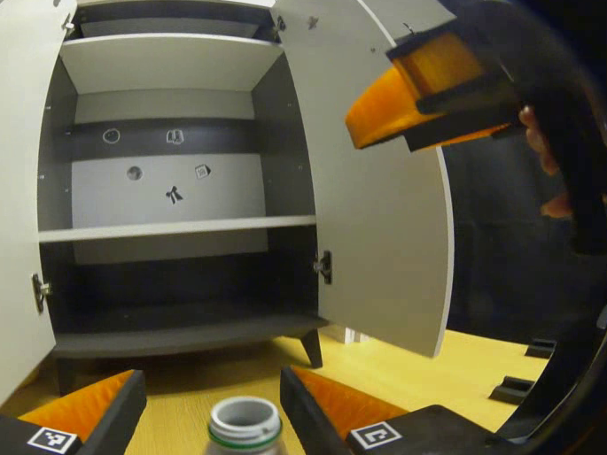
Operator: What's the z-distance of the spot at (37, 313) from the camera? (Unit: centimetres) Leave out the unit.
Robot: 24.1
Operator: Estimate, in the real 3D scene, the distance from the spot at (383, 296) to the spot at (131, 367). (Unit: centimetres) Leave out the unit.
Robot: 52.5
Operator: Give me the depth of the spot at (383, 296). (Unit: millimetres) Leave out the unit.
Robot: 394
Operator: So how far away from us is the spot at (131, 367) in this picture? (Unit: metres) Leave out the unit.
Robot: 0.453
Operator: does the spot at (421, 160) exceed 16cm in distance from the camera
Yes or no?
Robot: Yes.
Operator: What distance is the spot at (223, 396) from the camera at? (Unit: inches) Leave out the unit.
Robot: 16.4
